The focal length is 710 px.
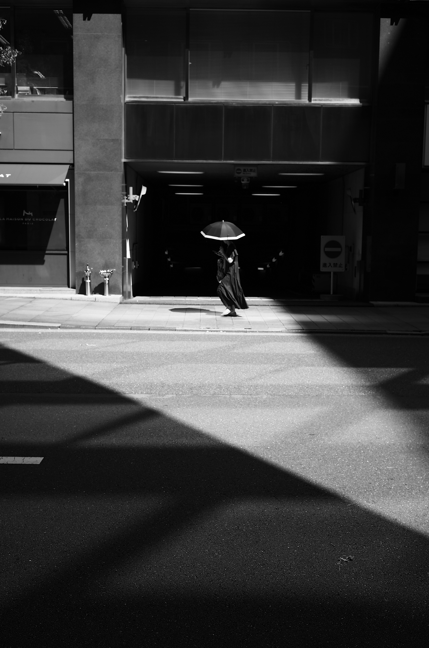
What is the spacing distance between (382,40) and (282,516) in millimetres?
16584

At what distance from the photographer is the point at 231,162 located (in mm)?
18953

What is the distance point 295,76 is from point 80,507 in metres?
16.3

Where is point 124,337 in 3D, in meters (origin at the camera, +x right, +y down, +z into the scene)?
(-1.66, 0.25, 13.22)

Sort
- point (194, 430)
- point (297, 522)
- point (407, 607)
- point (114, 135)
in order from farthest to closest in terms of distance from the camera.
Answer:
point (114, 135), point (194, 430), point (297, 522), point (407, 607)

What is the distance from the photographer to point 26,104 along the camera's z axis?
1894cm

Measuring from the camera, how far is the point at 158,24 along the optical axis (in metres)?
19.0

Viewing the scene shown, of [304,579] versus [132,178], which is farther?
[132,178]

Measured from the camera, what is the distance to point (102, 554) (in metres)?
4.32

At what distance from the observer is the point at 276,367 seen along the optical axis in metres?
10.5

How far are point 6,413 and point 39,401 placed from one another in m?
0.64

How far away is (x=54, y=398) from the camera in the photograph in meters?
8.33

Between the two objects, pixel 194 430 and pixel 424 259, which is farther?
pixel 424 259

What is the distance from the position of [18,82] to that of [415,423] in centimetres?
1576

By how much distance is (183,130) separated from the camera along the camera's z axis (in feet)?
61.7

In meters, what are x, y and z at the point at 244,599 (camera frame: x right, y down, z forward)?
(0.16, 1.48, 3.82)

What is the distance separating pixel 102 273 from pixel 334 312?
20.1ft

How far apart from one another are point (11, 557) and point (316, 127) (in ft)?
54.0

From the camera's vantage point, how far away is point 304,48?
18984 millimetres

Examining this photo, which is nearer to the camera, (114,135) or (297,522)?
(297,522)

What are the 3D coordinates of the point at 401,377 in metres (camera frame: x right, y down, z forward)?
(2.59, 0.75, 9.89)

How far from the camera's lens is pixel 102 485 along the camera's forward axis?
218 inches

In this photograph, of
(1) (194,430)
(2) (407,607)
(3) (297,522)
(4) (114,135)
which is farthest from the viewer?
(4) (114,135)
